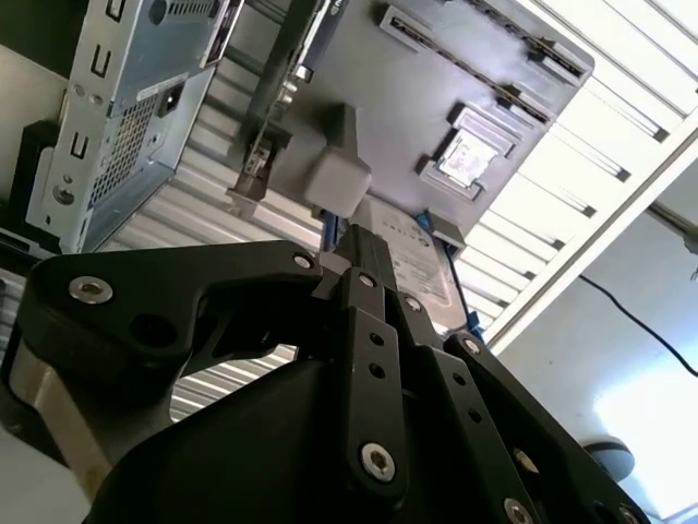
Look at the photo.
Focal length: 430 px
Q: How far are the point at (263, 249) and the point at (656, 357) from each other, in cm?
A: roughly 194.8 centimeters
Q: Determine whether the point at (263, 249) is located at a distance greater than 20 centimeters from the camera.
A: no
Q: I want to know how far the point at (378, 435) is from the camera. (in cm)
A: roughly 6.6 centimeters
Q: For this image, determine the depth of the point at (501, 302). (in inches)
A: roughly 17.3 inches
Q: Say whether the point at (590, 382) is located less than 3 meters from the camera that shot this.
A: yes
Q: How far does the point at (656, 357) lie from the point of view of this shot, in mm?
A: roughly 1612 millimeters
